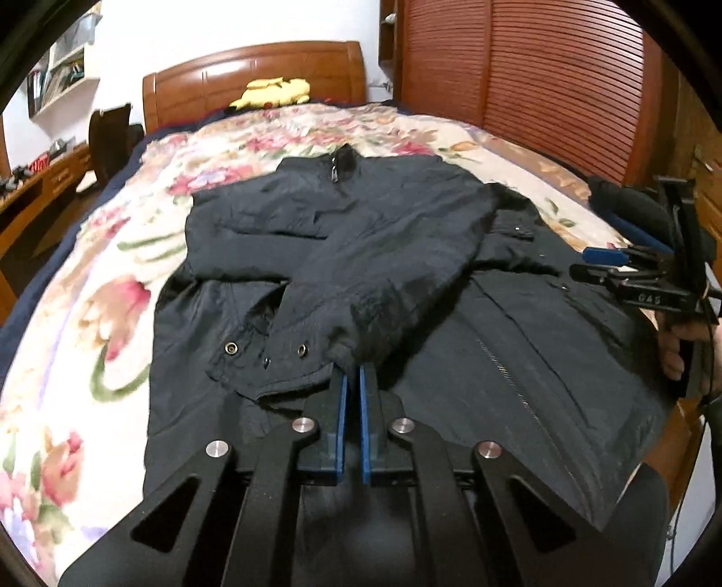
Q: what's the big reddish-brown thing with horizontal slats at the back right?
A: it looks like a wardrobe with slatted doors.
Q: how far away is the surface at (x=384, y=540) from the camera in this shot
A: The surface at (x=384, y=540) sits about 104 millimeters away.
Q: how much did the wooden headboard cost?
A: can't tell from the photo
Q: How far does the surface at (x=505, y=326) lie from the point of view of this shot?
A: I'd estimate 202 millimeters.
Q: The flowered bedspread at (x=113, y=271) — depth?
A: Approximately 289 millimeters.
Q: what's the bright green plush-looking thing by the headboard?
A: the plush-looking thing by the headboard is yellow, not green.
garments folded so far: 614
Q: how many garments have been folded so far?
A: 614 garments
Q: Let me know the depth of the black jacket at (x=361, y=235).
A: Somewhere near 288 millimeters.
